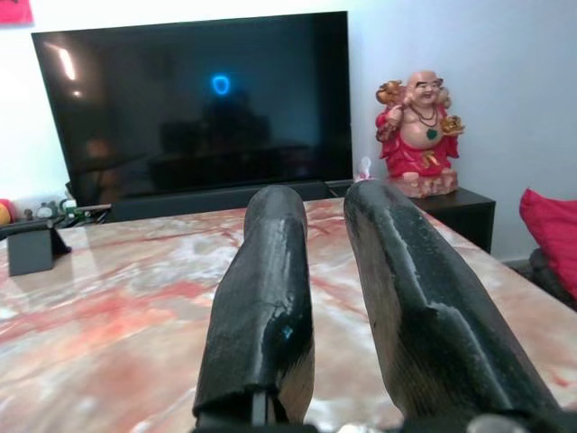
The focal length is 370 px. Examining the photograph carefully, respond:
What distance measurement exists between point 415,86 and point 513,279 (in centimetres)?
103.9

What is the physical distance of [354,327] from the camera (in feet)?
1.143

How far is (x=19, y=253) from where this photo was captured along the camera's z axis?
566 mm

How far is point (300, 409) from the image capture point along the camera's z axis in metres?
0.075

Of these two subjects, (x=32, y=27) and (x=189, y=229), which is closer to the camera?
(x=189, y=229)

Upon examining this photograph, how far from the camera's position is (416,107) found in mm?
1291

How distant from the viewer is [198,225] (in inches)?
28.63

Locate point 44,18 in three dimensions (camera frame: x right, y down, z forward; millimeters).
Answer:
(-841, -678, 1246)

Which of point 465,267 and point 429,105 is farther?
point 429,105

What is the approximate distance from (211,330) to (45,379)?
34.8cm

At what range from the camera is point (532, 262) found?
90.4 cm

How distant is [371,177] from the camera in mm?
1485

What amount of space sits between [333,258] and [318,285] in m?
0.079

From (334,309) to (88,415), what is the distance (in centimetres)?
23.2

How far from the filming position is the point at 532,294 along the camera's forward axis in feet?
1.239

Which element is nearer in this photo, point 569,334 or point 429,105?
point 569,334

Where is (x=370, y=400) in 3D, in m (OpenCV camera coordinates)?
(0.060, 0.135, 0.263)

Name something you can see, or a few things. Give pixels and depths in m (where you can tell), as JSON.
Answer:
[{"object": "red figurine", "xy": [420, 131], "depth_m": 1.280}, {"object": "TV", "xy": [195, 99]}]
